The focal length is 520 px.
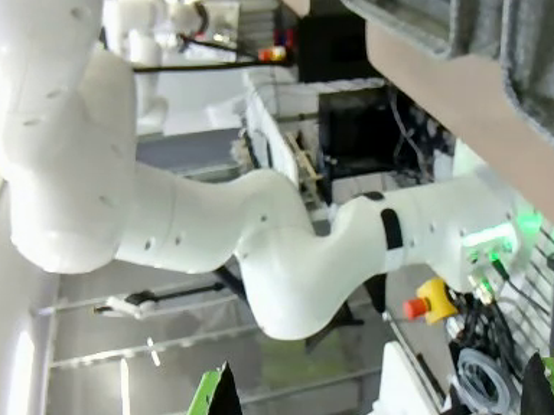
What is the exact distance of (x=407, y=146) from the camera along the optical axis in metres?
2.73

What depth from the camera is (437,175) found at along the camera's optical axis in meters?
2.44

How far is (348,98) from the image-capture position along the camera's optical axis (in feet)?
8.78

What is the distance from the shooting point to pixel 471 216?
2.305 ft

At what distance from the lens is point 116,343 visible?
11.441 ft

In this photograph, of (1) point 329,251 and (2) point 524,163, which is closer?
(2) point 524,163

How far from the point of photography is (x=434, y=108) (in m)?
0.62

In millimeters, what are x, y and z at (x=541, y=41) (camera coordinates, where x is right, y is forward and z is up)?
(184, 330, 121)

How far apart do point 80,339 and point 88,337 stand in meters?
0.07

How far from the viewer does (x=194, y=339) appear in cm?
354.7

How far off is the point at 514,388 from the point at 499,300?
0.14 m

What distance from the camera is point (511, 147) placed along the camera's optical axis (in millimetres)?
473

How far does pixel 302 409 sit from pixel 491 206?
3340 mm

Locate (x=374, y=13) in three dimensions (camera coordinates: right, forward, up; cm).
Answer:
(11.1, 59.6, 23.2)

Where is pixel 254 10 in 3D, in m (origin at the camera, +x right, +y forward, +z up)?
(-0.099, 1.960, 0.762)

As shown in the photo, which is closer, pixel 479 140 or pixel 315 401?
pixel 479 140

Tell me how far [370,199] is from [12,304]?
319.2cm

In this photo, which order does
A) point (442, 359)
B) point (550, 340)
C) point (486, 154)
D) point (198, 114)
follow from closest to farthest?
point (486, 154), point (550, 340), point (442, 359), point (198, 114)

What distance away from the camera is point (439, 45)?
1.506 ft

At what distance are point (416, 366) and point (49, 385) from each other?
9.601 feet

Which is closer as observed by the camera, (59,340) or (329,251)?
(329,251)

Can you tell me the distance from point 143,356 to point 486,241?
3.14m

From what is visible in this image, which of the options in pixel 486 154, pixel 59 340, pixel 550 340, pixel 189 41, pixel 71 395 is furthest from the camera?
pixel 59 340
